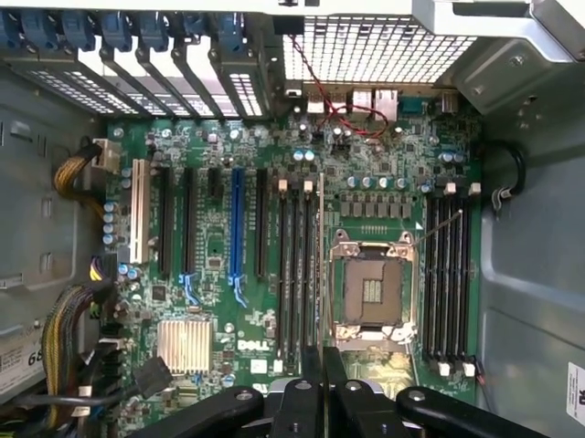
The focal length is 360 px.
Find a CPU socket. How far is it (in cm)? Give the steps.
Position in the image: (372, 289)
Endpoints: (371, 346), (373, 242)
Apparent span = sqrt((373 - 371)**2 + (346 - 242)**2) = 104 px
Physical span ~ 8.6 cm
Depth = focal length * physical span / apparent span = 360 * 8.6 / 104 = 29.8 cm
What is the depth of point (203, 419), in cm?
8.2
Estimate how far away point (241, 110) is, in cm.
28.4
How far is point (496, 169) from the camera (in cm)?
28.5
